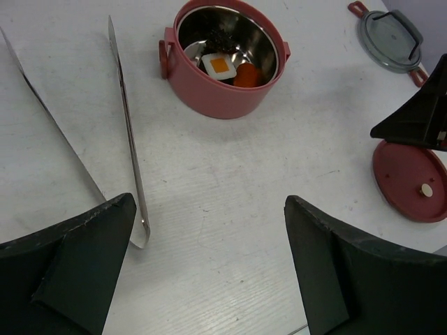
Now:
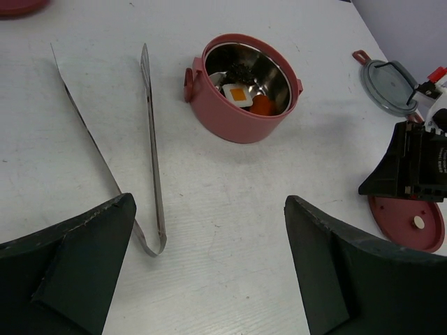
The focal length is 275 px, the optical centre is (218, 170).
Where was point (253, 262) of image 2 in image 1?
[246, 245]
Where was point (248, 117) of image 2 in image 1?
[232, 91]
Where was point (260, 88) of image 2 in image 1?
[245, 55]
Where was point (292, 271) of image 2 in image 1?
[288, 250]
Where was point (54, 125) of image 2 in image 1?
[19, 118]
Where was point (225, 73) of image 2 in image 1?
[204, 42]
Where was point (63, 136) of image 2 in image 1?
[31, 130]
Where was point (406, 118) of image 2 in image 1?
[408, 75]
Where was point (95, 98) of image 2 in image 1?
[62, 84]
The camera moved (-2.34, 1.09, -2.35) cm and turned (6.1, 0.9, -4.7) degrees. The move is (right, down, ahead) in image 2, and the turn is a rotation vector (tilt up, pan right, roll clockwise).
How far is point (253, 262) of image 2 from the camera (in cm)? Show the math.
In image 1: (246, 245)
Lens distortion: small
Without the rotation = (246, 245) rotated by (-6.1, -0.9, 4.7) degrees = (235, 279)
Shift in x = 235 − 253 = -18 px
Pixels from centre = 235 − 218 = 17 px
Depth = (focal length × move right − pixels from centre × move ahead) ÷ shift = (275 × (-2.34) − 17 × (-2.35)) ÷ (-18) = (-643.5 − (-39.95)) ÷ (-18) = -603.55 ÷ (-18) = 33.5 cm
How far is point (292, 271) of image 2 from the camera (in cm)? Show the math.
In image 1: (288, 250)
Lens distortion: small
Without the rotation = (288, 250) rotated by (-6.1, -0.9, 4.7) degrees = (278, 288)
Shift in y = 288 − 271 = 17 px
Pixels from centre = 288 − 170 = 118 px
Depth = (focal length × move down − pixels from centre × move ahead) ÷ shift = (275 × 1.09 − 118 × (-2.35)) ÷ 17 = (299.75 − (-277.3)) ÷ 17 = 577.05 ÷ 17 = 33.9 cm
